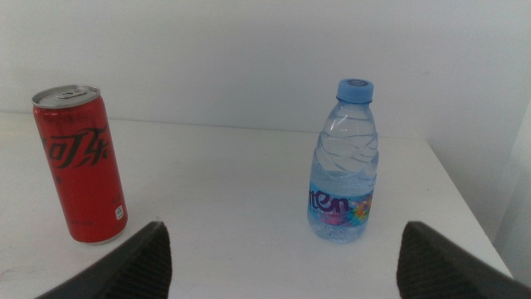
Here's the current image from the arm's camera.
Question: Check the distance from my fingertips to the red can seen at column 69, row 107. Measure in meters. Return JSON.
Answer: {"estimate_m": 0.256}

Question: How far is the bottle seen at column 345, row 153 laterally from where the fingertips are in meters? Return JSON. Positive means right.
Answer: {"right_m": 0.066}

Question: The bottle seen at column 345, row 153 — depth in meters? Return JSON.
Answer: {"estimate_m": 0.346}

